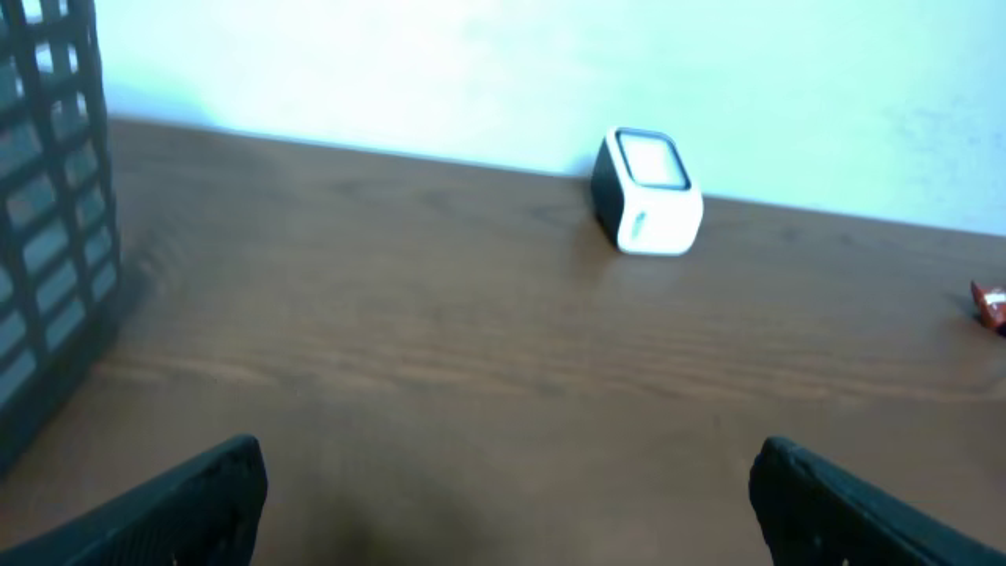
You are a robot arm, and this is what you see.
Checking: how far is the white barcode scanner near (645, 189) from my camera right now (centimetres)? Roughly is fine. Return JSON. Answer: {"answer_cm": 48}
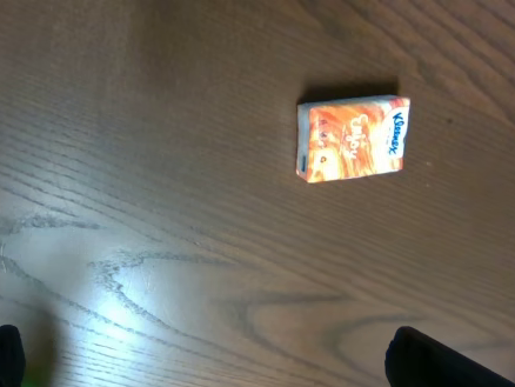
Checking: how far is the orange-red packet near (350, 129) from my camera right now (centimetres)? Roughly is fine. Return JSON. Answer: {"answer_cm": 26}
